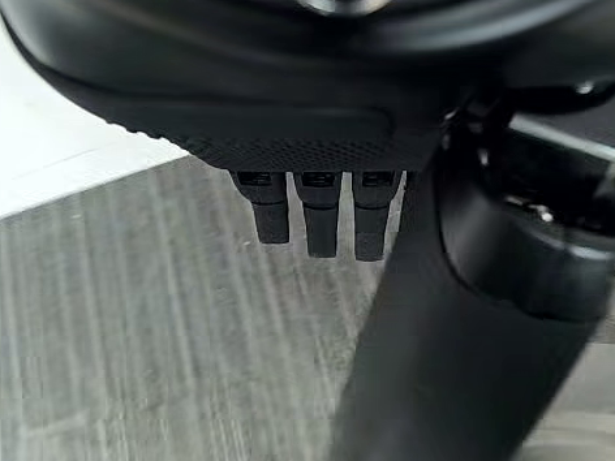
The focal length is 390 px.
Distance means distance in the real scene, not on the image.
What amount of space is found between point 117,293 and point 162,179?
200mm

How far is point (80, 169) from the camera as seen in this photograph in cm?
70.1

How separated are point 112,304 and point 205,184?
24.1 cm

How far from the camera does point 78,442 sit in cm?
62.4

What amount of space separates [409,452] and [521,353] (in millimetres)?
37

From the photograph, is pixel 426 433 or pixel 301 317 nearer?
pixel 426 433

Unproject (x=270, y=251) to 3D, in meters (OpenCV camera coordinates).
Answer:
(-0.056, 0.034, 0.623)

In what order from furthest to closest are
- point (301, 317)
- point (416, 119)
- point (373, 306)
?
point (301, 317) > point (373, 306) > point (416, 119)

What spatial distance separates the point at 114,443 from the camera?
60.9cm

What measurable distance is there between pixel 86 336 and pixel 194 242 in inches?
8.84

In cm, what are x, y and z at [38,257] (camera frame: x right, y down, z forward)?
(-45.1, 4.7, 72.7)

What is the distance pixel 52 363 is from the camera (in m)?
0.668

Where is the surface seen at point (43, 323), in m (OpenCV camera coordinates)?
(-0.425, 0.153, 0.691)

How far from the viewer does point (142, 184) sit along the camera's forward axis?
71.2 cm

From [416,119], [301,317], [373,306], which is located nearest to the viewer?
[416,119]

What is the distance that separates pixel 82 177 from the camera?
2.363ft

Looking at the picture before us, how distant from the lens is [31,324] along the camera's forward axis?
27.39 inches

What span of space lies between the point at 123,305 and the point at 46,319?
136 millimetres

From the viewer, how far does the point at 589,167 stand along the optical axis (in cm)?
5.2

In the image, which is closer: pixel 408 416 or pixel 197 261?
pixel 408 416

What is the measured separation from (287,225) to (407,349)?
0.105 m

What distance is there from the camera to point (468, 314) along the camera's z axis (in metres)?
0.058

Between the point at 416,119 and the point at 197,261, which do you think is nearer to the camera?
the point at 416,119
